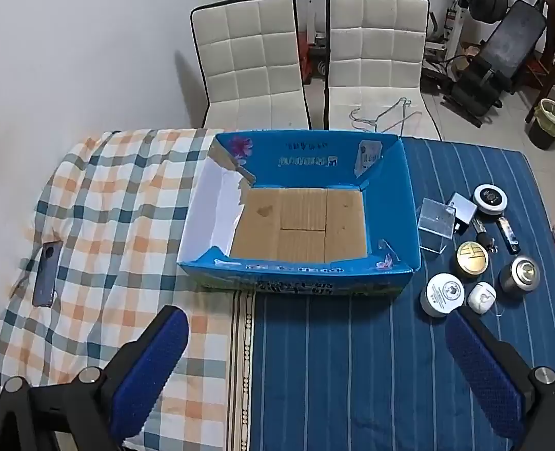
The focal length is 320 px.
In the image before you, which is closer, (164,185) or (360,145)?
(360,145)

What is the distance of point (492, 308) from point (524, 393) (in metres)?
0.507

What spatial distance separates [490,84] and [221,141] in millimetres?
1719

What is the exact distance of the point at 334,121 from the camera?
1.101 metres

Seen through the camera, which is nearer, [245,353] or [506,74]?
[245,353]

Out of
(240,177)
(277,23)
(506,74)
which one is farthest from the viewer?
(506,74)

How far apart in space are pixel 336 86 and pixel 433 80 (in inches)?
38.87

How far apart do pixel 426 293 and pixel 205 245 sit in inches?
14.46

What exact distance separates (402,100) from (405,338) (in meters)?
1.020

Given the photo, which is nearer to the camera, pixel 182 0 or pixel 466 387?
pixel 466 387

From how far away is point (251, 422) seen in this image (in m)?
0.415

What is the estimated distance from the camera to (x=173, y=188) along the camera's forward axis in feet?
2.116

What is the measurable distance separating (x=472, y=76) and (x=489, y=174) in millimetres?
1355

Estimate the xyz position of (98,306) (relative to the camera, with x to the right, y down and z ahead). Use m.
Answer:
(-0.355, 0.159, 0.532)

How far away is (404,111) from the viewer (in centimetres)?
110.2

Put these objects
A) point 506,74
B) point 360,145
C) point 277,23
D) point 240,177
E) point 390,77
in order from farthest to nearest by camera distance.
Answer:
1. point 506,74
2. point 390,77
3. point 277,23
4. point 240,177
5. point 360,145

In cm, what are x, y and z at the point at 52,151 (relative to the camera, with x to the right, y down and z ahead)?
(-58.8, -18.2, 64.2)

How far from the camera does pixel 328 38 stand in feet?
3.405

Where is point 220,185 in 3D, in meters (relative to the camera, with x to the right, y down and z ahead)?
(-0.106, -0.072, 0.570)

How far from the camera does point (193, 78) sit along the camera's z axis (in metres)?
1.374

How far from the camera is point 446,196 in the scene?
22.17 inches

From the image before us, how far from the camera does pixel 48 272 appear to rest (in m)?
0.575

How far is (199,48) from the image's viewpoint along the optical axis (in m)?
1.065
